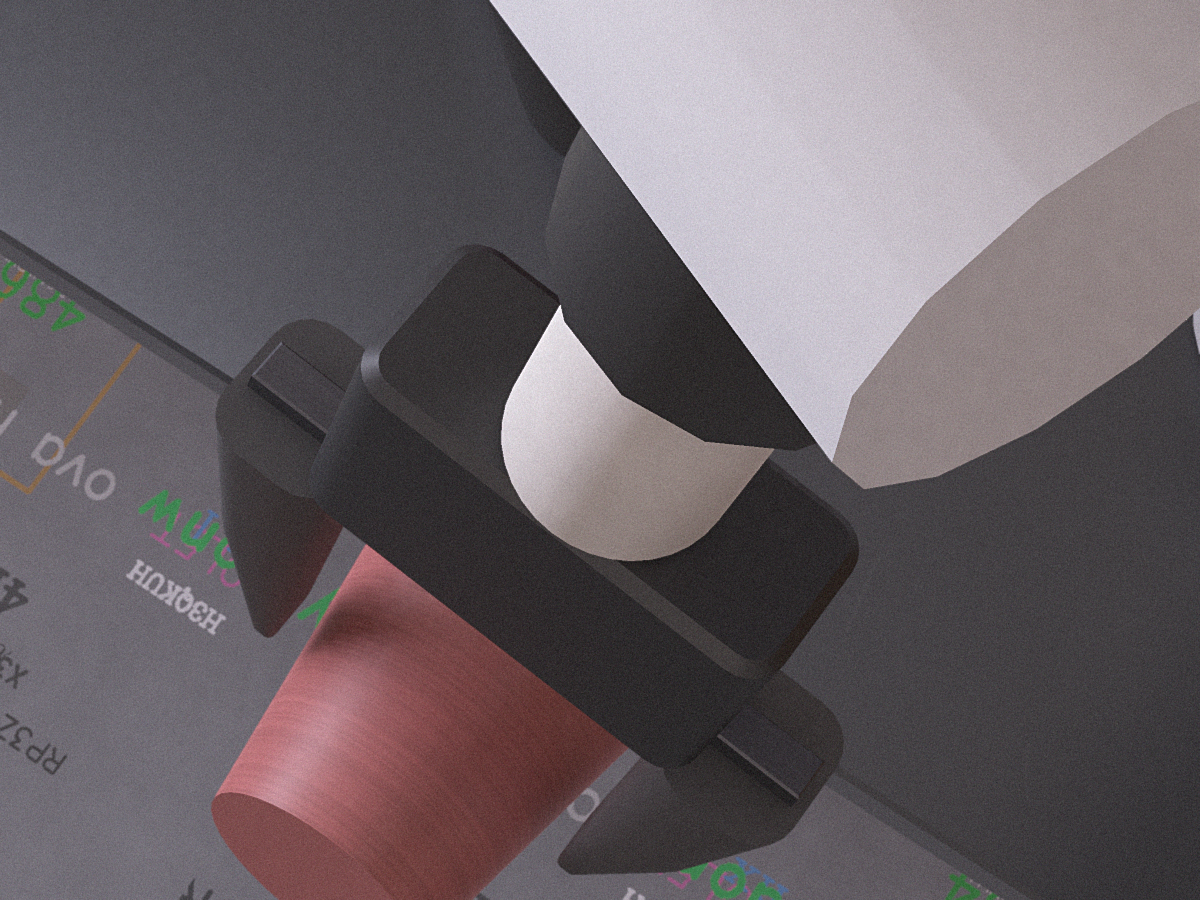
Input: Pixel (933, 447) — depth? Tell me briefly.
Output: Close to 43.6 centimetres.
Input: Compute the depth of the cup @ (402, 755) in camera coordinates. Tell me briefly.
Output: About 68.2 centimetres.
Input: Which is more close to camera, pixel (757, 117) or pixel (746, 800)? Answer in a sentence.
Output: Pixel (757, 117) is closer to the camera.
Input: What's the straight distance from pixel (933, 447) over to the cup @ (402, 755)? Tell me briefly.
Output: Roughly 26.9 centimetres in a straight line.
Input: depth of pixel (1021, 198)
Tell me briefly.
Output: About 38.2 centimetres from the camera.
Input: Based on this photo, what's the distance between pixel (757, 117) and pixel (352, 67)? Tell me briefly.
Output: Looks like 57.9 centimetres.
Input: what is distance of pixel (352, 67) to the camera
Tell me briefly.
Output: 96.7 centimetres or so.
Input: Estimate depth: pixel (441, 378). Answer in a sentence.
Output: The camera is 56.4 centimetres from pixel (441, 378).
